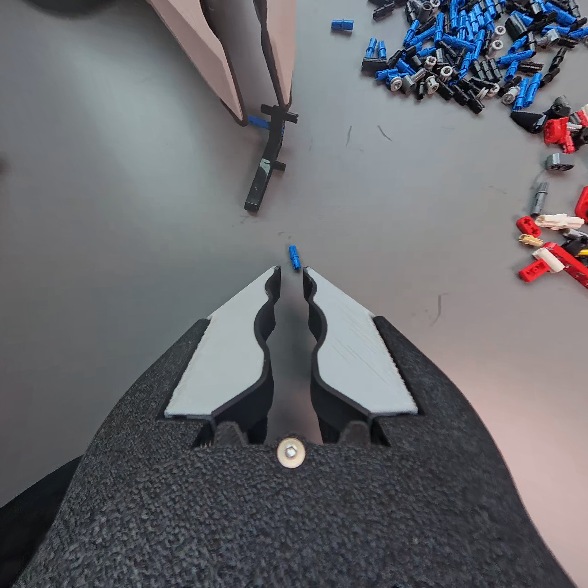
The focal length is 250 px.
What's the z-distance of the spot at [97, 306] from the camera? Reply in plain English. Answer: That's 15.6 cm.
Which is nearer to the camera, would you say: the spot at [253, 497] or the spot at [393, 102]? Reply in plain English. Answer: the spot at [253, 497]
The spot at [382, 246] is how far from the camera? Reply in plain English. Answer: 16.2 cm from the camera.
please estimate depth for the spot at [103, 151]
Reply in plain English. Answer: That's 16.9 cm.
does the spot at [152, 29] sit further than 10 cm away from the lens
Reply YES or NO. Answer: YES
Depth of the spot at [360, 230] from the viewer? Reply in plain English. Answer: Maybe 16.3 cm.
